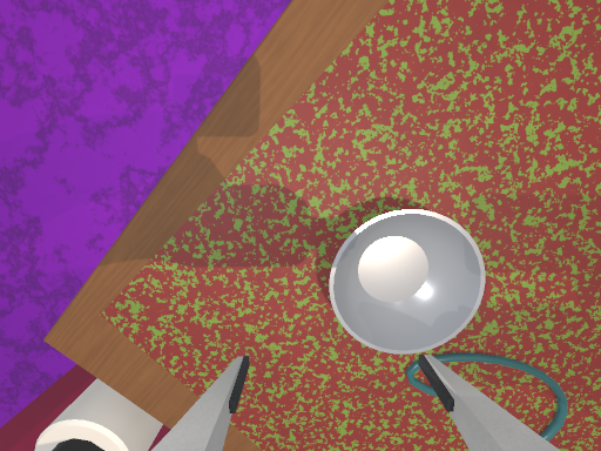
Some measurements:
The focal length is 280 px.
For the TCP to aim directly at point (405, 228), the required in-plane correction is 6 centimetres to the right and 3 centimetres up.
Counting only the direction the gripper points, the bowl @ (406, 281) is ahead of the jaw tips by 12 centimetres.
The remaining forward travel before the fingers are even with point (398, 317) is 11 centimetres.
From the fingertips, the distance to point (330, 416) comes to 19 centimetres.
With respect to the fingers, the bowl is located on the right.
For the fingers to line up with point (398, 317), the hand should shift 6 centimetres to the right.
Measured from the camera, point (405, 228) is 21 centimetres away.
